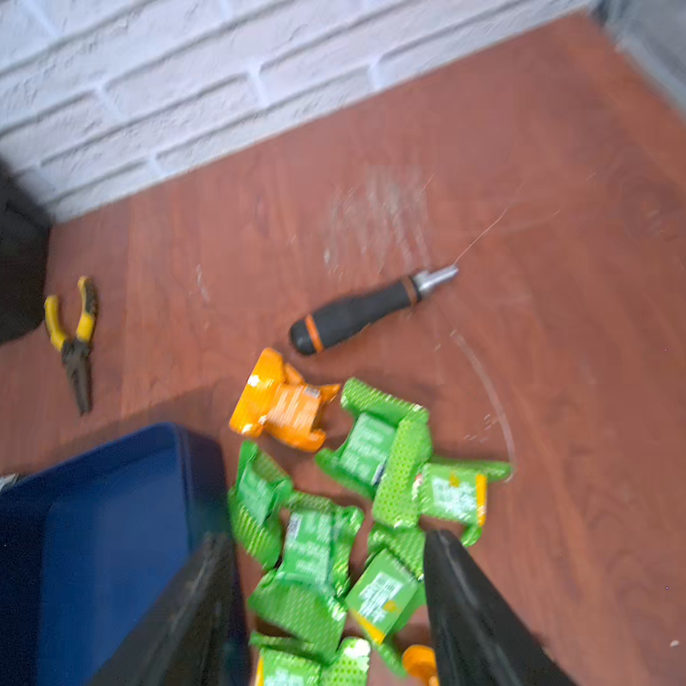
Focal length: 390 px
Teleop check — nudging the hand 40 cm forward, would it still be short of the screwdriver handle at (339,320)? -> No
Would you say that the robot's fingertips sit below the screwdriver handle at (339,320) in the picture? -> Yes
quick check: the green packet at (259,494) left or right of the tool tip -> Left
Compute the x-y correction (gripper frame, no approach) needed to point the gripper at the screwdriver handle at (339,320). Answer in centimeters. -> 0.1 cm to the right / 4.5 cm down
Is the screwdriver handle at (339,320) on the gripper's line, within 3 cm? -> No
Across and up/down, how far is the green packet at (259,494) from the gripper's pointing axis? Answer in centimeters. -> 5.9 cm to the left / 13.8 cm down
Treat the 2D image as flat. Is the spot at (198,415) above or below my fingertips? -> Above
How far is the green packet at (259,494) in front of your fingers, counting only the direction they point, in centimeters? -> 14.7 cm
